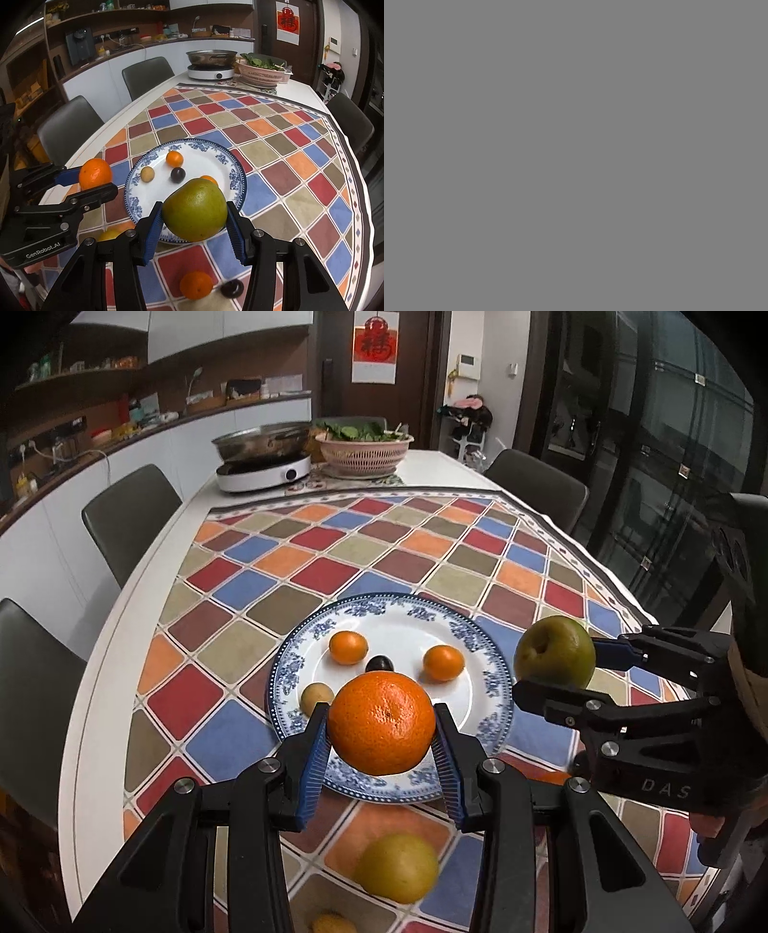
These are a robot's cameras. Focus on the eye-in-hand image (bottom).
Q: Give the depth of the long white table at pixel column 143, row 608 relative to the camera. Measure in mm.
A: Around 318 millimeters.
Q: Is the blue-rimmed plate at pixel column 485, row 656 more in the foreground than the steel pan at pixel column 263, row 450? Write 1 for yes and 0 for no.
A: 1
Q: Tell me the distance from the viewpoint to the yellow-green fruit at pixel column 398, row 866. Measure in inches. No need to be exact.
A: The camera is 5 inches from the yellow-green fruit at pixel column 398, row 866.
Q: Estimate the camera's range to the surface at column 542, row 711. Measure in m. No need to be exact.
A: Looks like 0.13 meters.
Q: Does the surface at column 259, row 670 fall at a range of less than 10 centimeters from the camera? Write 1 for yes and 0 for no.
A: 0
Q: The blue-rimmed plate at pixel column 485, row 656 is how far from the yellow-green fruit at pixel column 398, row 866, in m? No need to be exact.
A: The distance is about 0.21 meters.
